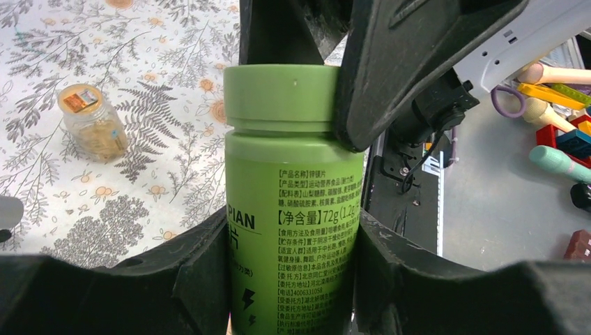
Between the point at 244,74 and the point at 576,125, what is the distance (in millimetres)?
829

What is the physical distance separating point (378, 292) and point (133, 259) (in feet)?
0.225

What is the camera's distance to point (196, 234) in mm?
98

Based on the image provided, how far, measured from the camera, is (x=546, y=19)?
333mm

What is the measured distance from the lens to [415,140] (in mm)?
496

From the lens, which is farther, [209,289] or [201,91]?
[201,91]

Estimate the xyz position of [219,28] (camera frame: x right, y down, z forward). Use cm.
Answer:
(-13.5, -24.6, 51.7)

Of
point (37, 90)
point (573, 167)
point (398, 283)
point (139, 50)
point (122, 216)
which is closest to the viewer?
point (398, 283)

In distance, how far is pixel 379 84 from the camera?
0.084 metres

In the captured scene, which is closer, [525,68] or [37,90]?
[37,90]

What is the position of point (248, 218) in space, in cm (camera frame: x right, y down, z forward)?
(-1.5, 1.5, 9.4)

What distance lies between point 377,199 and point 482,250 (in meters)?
0.194

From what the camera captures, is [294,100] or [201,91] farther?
[201,91]

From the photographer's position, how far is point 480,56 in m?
0.380

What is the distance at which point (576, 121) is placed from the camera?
0.640m

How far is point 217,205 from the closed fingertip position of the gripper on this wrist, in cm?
26.1

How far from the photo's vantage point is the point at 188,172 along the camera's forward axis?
396 millimetres

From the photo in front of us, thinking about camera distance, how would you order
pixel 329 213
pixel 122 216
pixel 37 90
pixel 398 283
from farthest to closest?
pixel 37 90 > pixel 122 216 > pixel 329 213 > pixel 398 283

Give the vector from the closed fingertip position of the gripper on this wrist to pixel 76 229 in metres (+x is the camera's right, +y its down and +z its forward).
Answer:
(-0.244, 0.047, 0.182)

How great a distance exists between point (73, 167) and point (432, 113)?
0.471m

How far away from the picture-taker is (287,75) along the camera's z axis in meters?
0.079

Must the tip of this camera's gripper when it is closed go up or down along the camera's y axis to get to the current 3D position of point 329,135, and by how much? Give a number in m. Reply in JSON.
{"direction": "up", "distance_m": 0.029}

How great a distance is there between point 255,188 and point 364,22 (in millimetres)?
54

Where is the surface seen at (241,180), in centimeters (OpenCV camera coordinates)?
(-1.7, 0.3, 9.2)

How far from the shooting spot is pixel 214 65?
18.97 inches

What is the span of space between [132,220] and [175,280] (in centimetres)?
33.1

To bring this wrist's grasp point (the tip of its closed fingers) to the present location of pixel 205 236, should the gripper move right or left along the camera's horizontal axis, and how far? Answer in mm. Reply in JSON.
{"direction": "left", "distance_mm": 27}
